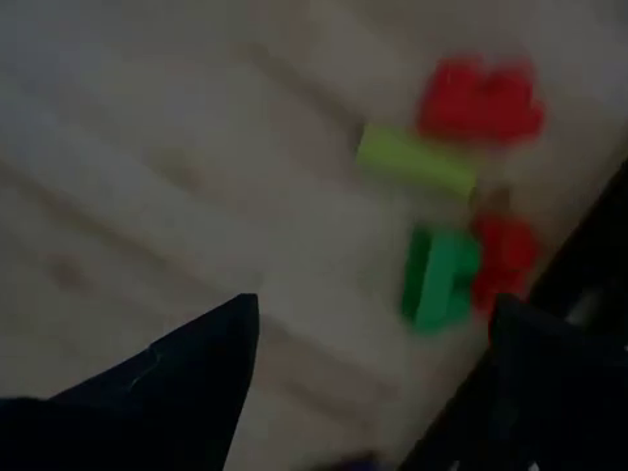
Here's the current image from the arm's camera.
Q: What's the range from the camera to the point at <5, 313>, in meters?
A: Roughly 0.272 m from the viewpoint.
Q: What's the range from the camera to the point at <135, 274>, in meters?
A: Roughly 0.270 m from the viewpoint.
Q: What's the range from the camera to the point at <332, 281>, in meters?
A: Roughly 0.279 m from the viewpoint.
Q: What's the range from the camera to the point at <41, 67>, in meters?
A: Roughly 0.240 m from the viewpoint.
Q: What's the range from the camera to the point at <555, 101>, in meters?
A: Roughly 0.259 m from the viewpoint.
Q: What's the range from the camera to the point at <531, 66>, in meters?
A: Roughly 0.253 m from the viewpoint.
